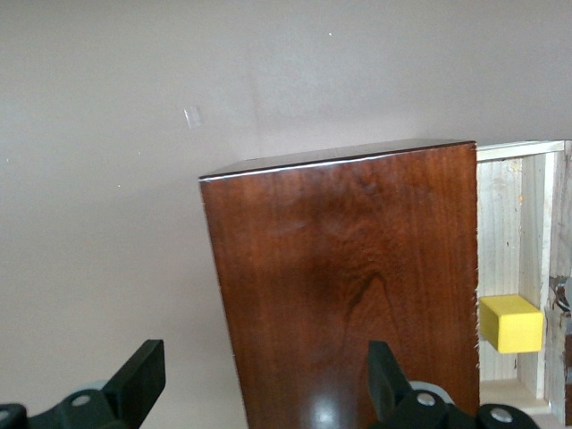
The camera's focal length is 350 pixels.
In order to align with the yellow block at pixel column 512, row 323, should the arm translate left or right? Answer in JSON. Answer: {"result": "right"}
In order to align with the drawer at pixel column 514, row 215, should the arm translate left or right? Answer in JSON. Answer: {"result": "right"}
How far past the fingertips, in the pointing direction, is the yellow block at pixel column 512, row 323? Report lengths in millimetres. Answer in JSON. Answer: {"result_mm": 217}
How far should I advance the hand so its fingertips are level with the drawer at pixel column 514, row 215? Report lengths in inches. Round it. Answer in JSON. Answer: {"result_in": 10}
